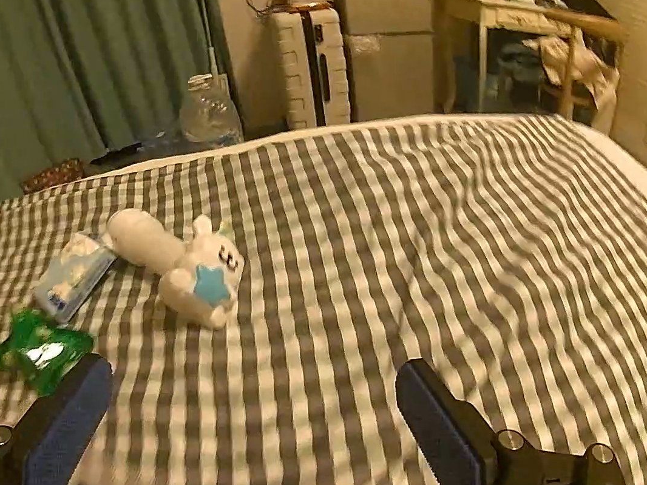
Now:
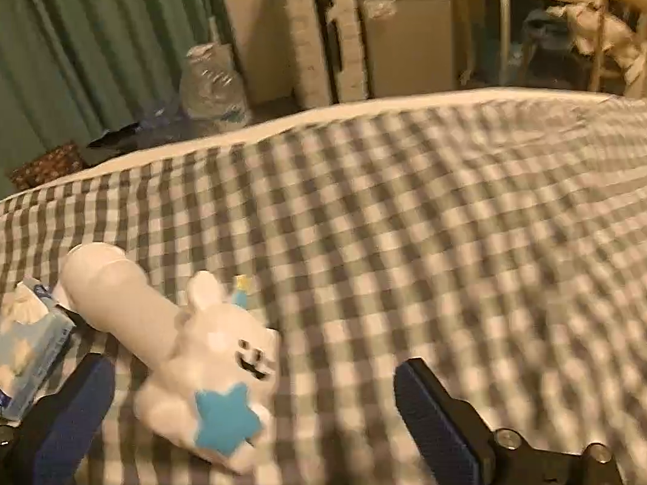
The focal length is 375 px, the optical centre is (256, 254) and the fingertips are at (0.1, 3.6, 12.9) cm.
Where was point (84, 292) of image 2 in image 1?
[124, 235]
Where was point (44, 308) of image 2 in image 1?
[96, 245]
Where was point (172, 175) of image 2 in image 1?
[181, 173]
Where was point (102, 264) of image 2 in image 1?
[137, 219]
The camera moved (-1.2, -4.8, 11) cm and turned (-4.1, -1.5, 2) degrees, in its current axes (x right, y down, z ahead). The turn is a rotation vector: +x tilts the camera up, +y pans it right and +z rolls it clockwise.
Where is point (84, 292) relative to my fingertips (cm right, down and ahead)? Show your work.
Match in image 1: (124, 235)
Lens distortion: significant, but it mostly cancels in the depth
With the camera's turn undone = (124, 235) rotated by (4.1, 1.5, -2) degrees = (133, 213)
Parallax in y = 213 - 292 = -79 px
Pixels from centre = 213 - 254 = -41 px
Depth = (focal length * move down - pixels from centre * move ahead) / parallax = (375 * (-4.8) - (-41) * 11) / (-79) = (-1800 - (-451)) / (-79) = -1349 / (-79) = 17.1 cm
Right of the camera ≈ -8.5 cm
Down from the camera ≈ 1.9 cm
From the fingertips = (right, down, depth) - fingertips = (-8.5, 1.9, 17.1) - (0.1, 3.6, 12.9) = (-8.6, -1.7, 4.2) cm
If I closed now, would that point be between the fingertips? no
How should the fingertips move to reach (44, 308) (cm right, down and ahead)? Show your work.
Match in image 1: (96, 245)
Lens distortion: too large to triangulate
Estimated depth ≈ 15.9 cm
Right of the camera ≈ -10.3 cm
Down from the camera ≈ 2.6 cm
From the fingertips = (right, down, depth) - fingertips = (-10.3, 2.6, 15.9) - (0.1, 3.6, 12.9) = (-10.4, -1.0, 3.0) cm
If I closed now, would that point be between the fingertips? no
